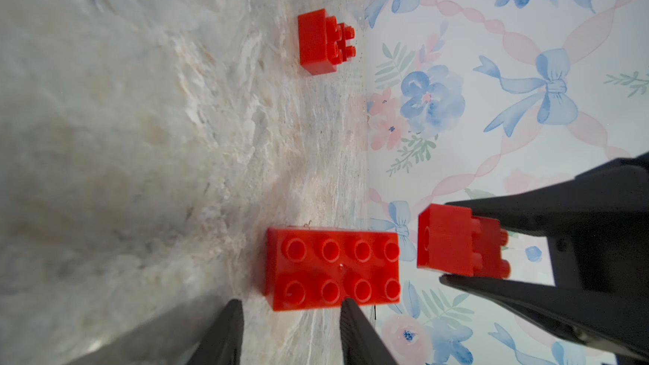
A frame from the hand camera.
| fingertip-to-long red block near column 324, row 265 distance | 2 centimetres. |
